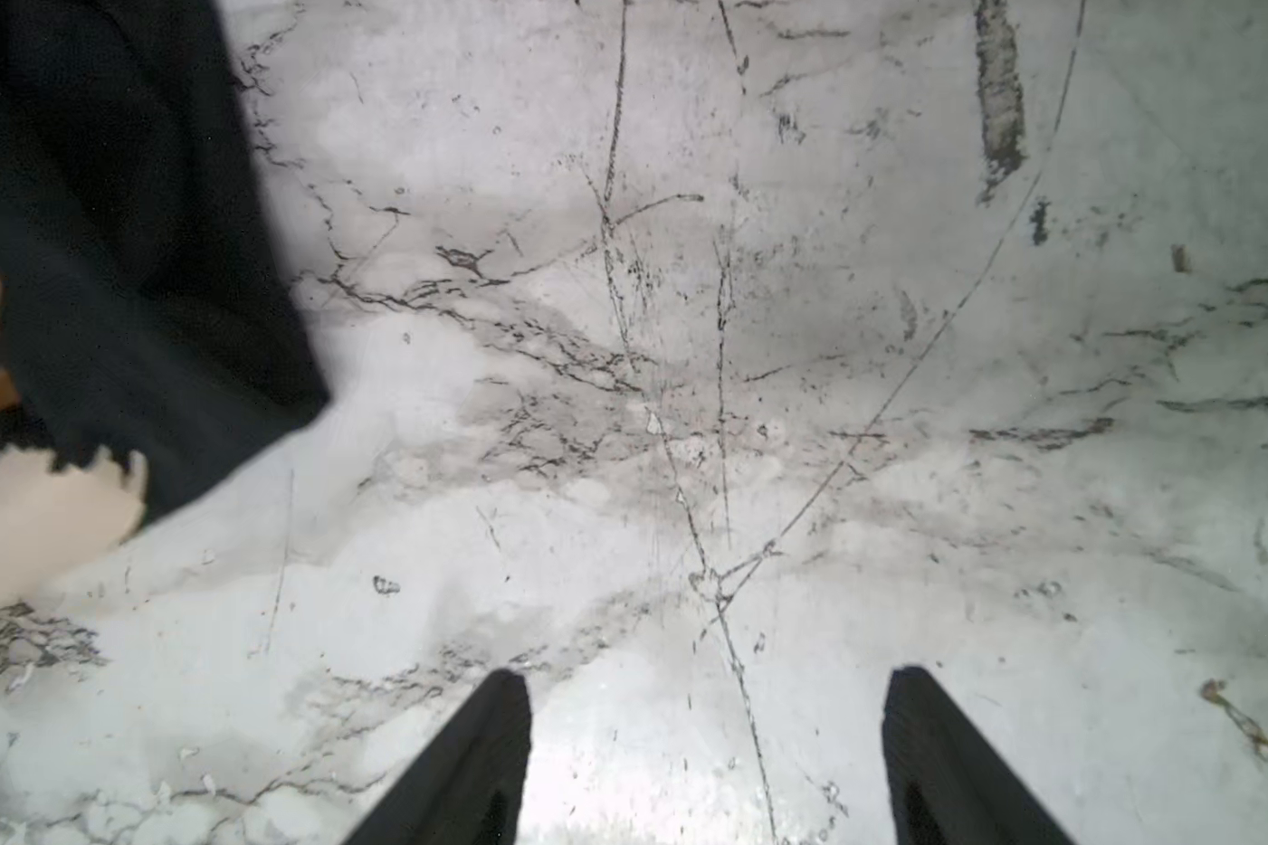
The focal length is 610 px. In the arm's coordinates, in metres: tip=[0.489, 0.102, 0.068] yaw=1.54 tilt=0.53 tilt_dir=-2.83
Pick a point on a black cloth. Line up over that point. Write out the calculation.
Black cloth: pixel (42, 22)
Where the gripper would land: (762, 591)
Error right in the image ≈ -0.212 m
Error up in the image ≈ 0.148 m
Image right, in the arm's axes = (cos(yaw), sin(yaw)) = (cos(1.54), sin(1.54)) = (0.031, 1.000)
Image up, in the arm's axes = (-sin(yaw), cos(yaw)) = (-1.000, 0.031)
Move = error right × image right + error up × image up = -0.212 × (0.031, 1.000) + 0.148 × (-1.000, 0.031) = (-0.155, -0.207) m
New position = tip + move = (0.489, 0.102) + (-0.155, -0.207) = (0.334, -0.105) m
Distance to move = √((-0.155)² + (-0.207)²) = 0.259 m
Lined up already (within 0.02 m)? 0.259 ≥ 0.02, so no
